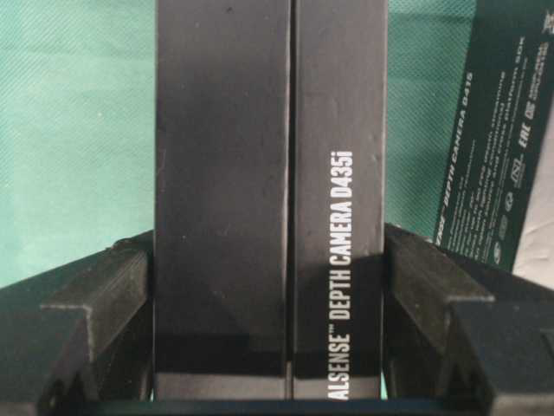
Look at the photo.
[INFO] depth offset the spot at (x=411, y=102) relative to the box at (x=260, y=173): 10cm
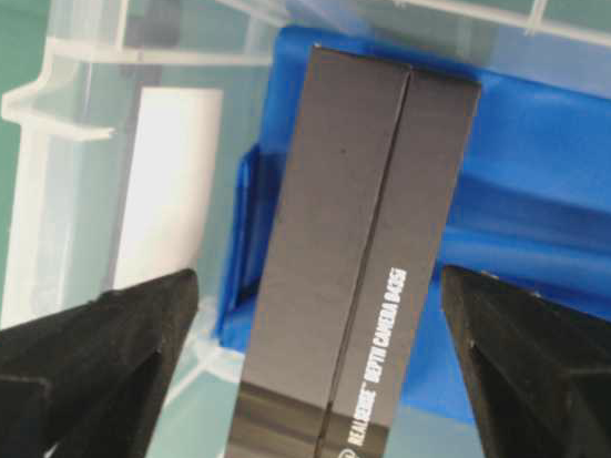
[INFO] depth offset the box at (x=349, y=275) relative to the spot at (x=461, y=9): 5cm
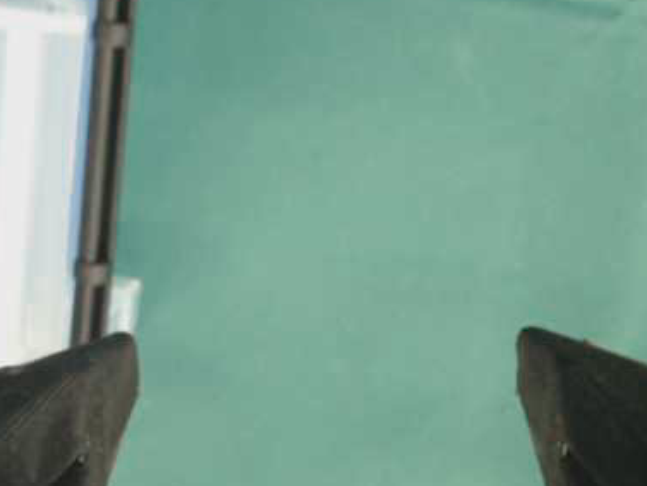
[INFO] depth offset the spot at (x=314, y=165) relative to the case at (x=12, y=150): 16cm
